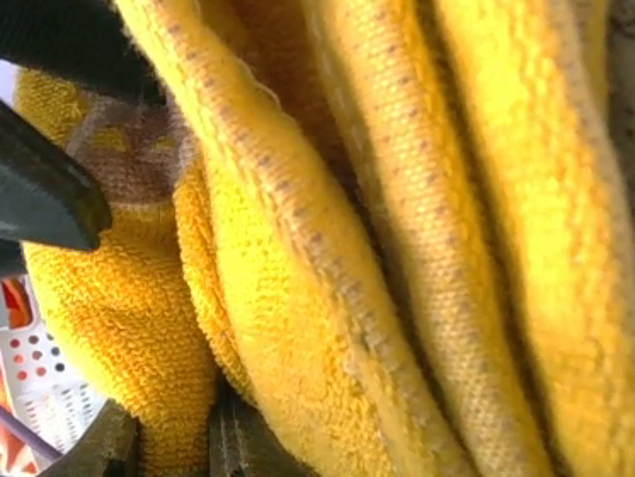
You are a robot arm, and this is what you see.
In this photo, of point column 62, row 401 and point column 538, row 319, the one closer to the camera is point column 538, row 319.
The segment joining point column 102, row 111 and point column 142, row 218 has a length of 2 cm.
The distance from the camera to point column 142, row 218 is 12 cm.
The distance from the camera to point column 137, row 406 is 12 cm.
From where the picture was taken, point column 143, row 380 is about 12 cm away.
